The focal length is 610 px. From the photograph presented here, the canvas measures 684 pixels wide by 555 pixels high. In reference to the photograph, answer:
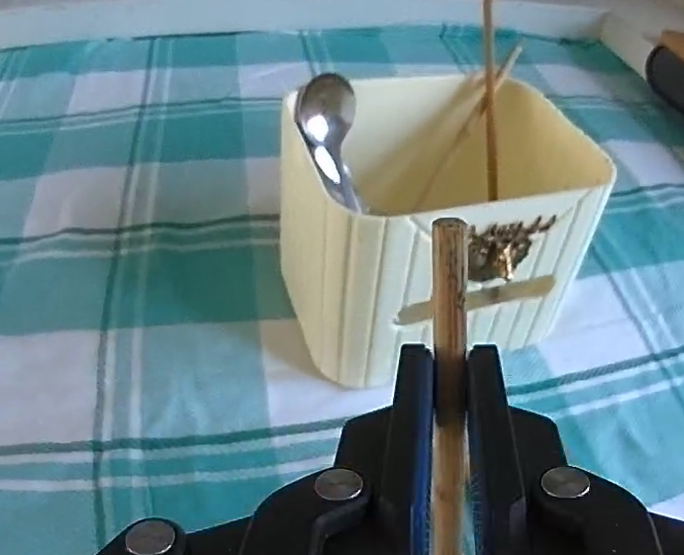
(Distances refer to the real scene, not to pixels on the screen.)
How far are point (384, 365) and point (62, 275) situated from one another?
0.731ft

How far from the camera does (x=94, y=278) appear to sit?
1.265 feet

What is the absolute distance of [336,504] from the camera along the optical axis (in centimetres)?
8.0

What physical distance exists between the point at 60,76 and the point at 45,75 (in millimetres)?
21

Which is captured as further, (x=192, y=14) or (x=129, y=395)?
(x=192, y=14)

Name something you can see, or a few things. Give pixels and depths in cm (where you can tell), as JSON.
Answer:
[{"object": "teal checked tablecloth", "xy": [51, 296], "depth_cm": 37.0}, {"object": "cream holder", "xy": [448, 186], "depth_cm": 39.1}, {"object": "upright chopstick", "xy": [448, 304]}]

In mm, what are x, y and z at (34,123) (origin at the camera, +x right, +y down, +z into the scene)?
(-296, -134, 513)

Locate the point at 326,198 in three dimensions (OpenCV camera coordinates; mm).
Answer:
(-7, -34, 267)

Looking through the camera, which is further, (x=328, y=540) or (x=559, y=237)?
(x=559, y=237)

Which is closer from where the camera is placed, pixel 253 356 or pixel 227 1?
pixel 253 356

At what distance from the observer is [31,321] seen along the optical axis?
1.162 ft

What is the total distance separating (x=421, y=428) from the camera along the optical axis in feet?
0.313

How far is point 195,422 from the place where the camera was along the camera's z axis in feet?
1.047

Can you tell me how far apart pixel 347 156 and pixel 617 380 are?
219mm

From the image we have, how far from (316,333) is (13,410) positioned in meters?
0.183

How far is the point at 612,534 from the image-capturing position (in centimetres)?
6.9

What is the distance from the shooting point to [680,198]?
494 mm

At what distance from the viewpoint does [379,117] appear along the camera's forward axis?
364 millimetres
